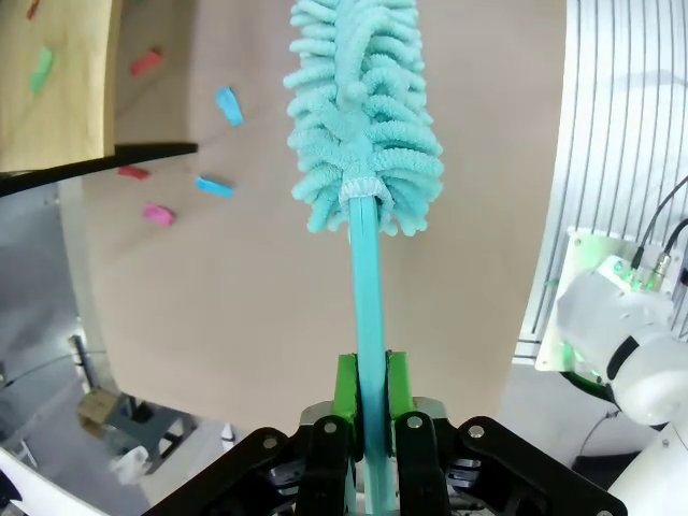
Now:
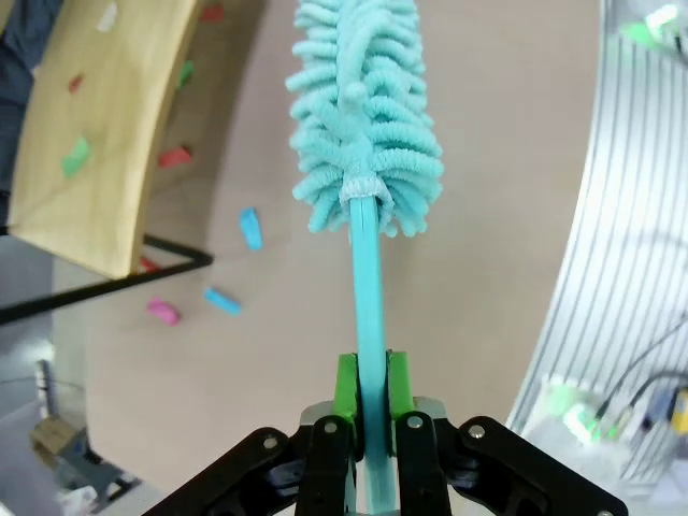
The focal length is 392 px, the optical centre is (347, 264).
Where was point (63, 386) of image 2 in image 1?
[97, 355]
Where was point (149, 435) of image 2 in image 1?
[170, 356]
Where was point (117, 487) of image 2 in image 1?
[168, 443]
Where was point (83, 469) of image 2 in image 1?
[131, 431]
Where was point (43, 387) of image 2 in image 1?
[80, 362]
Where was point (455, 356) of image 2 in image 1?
[467, 198]
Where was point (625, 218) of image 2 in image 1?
[622, 57]
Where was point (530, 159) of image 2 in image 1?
out of view
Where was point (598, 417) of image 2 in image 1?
[633, 268]
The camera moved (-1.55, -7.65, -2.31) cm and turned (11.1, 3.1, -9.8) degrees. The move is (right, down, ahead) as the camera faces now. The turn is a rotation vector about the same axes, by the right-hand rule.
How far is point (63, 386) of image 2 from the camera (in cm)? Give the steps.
In image 1: (97, 355)
Lens distortion: too large to triangulate
Depth ≈ 166.9 cm
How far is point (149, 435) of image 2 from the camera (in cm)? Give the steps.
In image 1: (170, 356)
Lens distortion: too large to triangulate
Depth ≈ 50.0 cm
